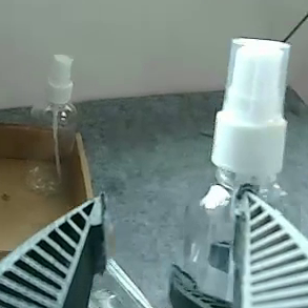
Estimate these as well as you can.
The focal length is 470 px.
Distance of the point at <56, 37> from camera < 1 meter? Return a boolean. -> true
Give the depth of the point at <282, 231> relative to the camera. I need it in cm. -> about 11.2 centimeters
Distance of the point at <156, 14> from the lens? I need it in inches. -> about 22.5 inches
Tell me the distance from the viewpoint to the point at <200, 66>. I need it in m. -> about 0.671 meters
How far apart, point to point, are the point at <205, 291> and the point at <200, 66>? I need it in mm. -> about 523 millimeters
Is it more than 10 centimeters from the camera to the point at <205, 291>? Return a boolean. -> true
